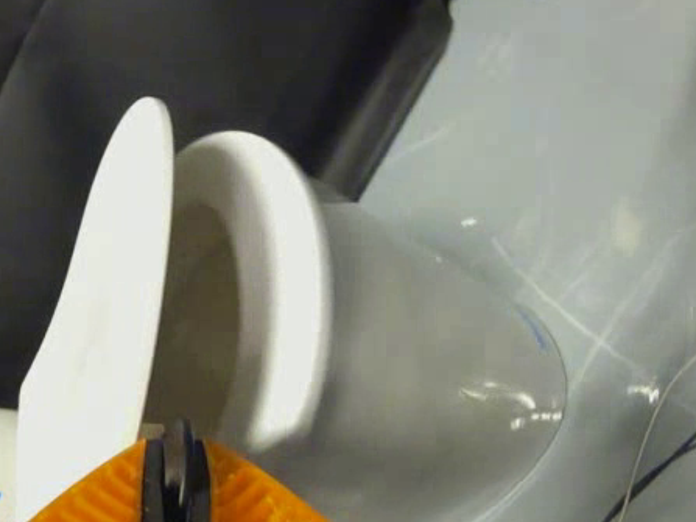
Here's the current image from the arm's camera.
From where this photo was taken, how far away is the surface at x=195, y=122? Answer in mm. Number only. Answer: 696
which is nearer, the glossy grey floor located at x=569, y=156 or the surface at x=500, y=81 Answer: glossy grey floor located at x=569, y=156
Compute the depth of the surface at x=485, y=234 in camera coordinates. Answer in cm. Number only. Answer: 58.9
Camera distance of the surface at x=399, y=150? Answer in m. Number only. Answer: 0.780
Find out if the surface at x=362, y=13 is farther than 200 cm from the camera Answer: no
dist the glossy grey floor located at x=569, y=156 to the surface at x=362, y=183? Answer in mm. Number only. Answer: 375
